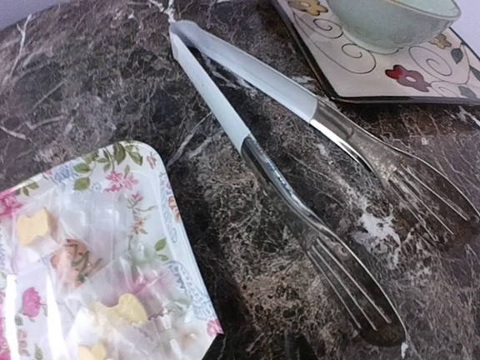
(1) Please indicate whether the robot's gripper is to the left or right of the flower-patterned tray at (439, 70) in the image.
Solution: left
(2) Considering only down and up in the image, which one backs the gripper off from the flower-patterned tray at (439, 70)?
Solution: down
